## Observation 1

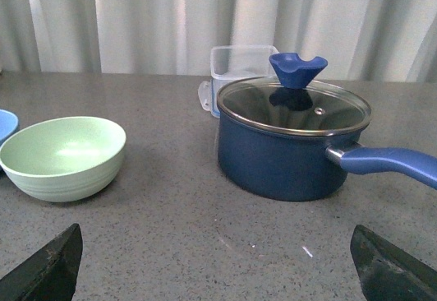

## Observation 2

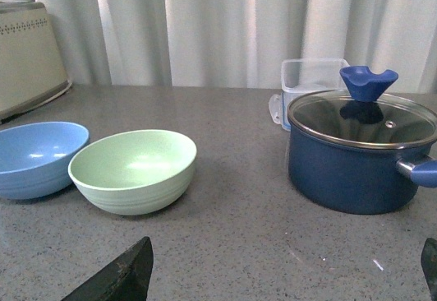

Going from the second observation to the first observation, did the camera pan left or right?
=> Right
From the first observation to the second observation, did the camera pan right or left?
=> Left
